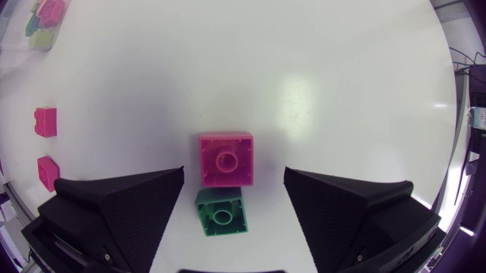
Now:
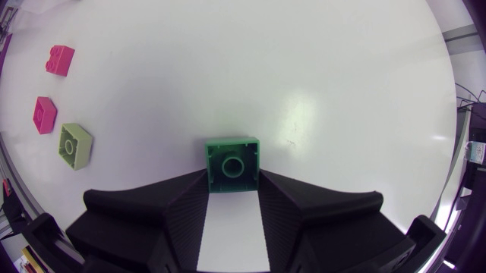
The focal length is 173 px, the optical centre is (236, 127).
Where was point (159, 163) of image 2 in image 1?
hidden
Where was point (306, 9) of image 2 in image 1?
[277, 20]
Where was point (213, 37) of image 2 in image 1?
[180, 81]
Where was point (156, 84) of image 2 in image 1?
[138, 139]
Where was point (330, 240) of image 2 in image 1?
on the gripper
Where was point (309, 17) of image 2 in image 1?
[281, 29]
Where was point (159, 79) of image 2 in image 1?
[140, 134]
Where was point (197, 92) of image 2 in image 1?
[177, 142]
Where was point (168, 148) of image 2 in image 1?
hidden
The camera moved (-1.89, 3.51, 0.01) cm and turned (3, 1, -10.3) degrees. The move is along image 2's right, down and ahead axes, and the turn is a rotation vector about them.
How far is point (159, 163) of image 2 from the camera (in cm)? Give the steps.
In image 1: hidden, so can't triangulate
Depth ≈ 12.5 cm
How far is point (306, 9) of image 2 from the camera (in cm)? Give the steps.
In image 1: (277, 20)
Lens distortion: too large to triangulate
Depth ≈ 12.0 cm
